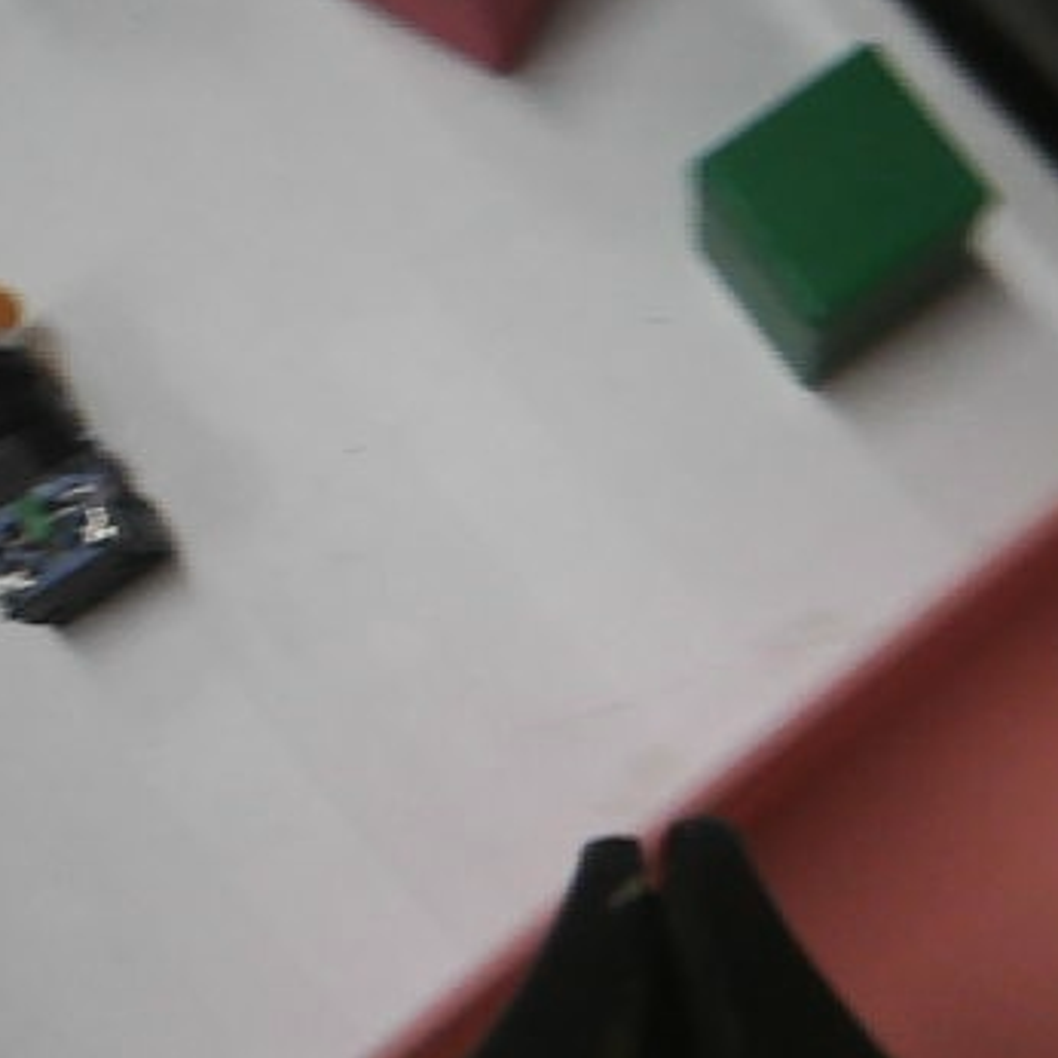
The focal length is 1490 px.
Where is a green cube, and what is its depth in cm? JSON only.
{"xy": [839, 206], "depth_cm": 30.7}
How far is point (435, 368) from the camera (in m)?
0.356
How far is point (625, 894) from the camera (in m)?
0.100
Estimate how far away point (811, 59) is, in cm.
35.9
